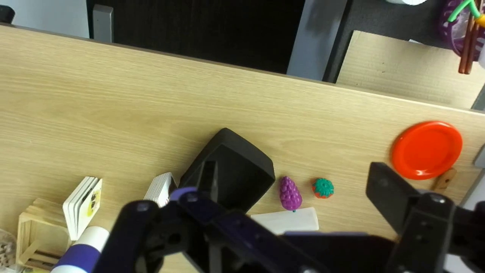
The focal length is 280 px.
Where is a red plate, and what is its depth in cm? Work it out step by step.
Location: (427, 150)
Edges: (389, 150), (461, 150)
Apparent span = 461 - 389 = 72 px
Actual span ~ 14.5 cm
Depth = focal length * actual span / apparent span = 280 * 14.5 / 72 = 56.4 cm
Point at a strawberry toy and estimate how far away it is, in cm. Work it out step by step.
Location: (322, 188)
Edges: (312, 188), (334, 188)
Apparent span = 334 - 312 = 22 px
Actual span ~ 4.7 cm
Depth = focal length * actual span / apparent span = 280 * 4.7 / 22 = 59.8 cm
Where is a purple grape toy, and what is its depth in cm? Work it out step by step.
Location: (290, 194)
Edges: (283, 176), (295, 210)
Apparent span = sqrt((295 - 283)**2 + (210 - 176)**2) = 36 px
Actual span ~ 7.6 cm
Depth = focal length * actual span / apparent span = 280 * 7.6 / 36 = 59.1 cm
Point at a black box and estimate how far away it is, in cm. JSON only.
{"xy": [248, 146], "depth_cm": 55.8}
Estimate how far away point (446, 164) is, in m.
0.59
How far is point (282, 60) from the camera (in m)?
1.27
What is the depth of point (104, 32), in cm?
118.8
